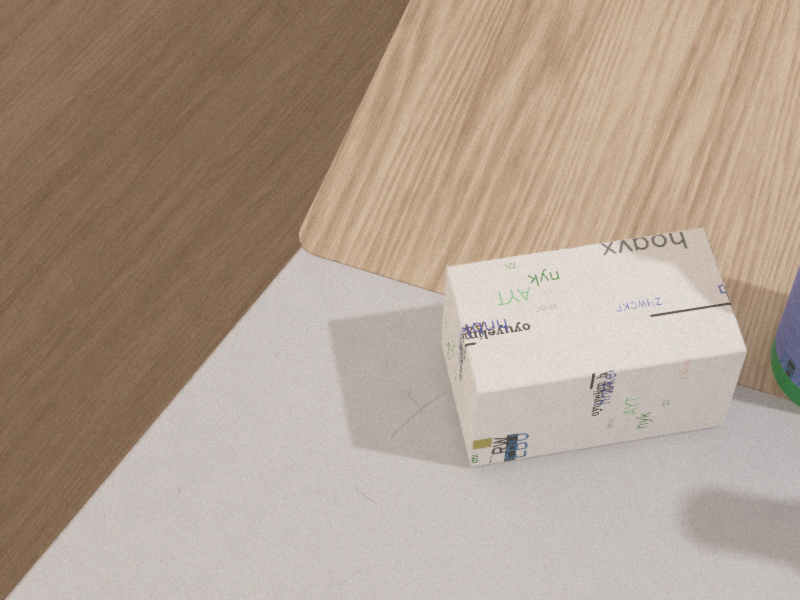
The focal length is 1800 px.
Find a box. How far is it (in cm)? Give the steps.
Position in the image: (589, 345)
Edges: (447, 368), (736, 321)
Apparent size = √((736 - 447)² + (368 - 321)²) = 293 px
Physical size ≈ 14.8 cm
Distance from the camera = focal length · physical size / apparent size = 1800 · 14.8 / 293 = 90.9 cm
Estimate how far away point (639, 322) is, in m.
0.865
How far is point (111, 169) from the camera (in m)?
2.182
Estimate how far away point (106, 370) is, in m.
2.027
